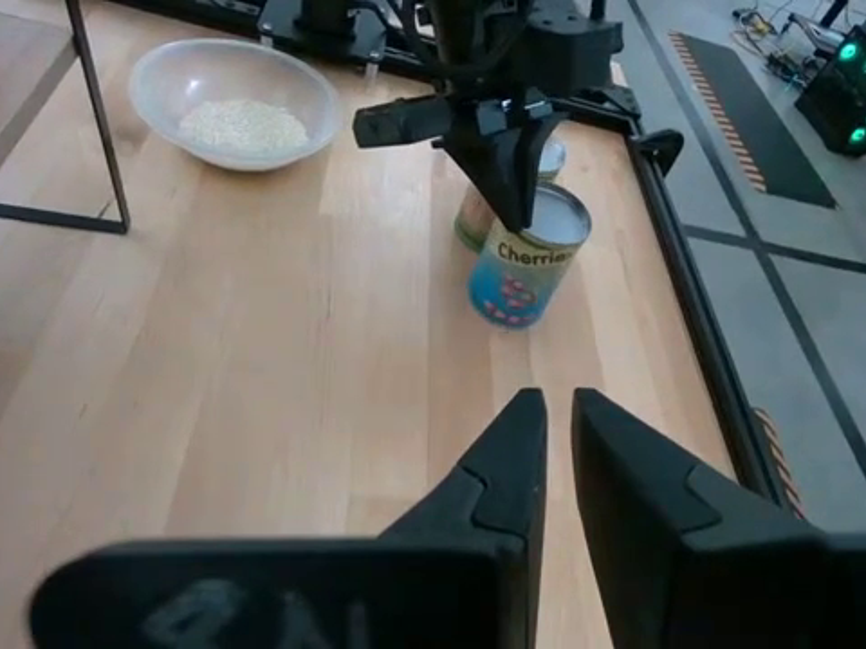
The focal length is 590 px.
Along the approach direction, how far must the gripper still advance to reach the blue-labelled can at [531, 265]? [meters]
About 0.322 m.
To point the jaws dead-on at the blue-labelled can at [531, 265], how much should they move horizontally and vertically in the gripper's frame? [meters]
Right: 0.006 m and down: 0.056 m.
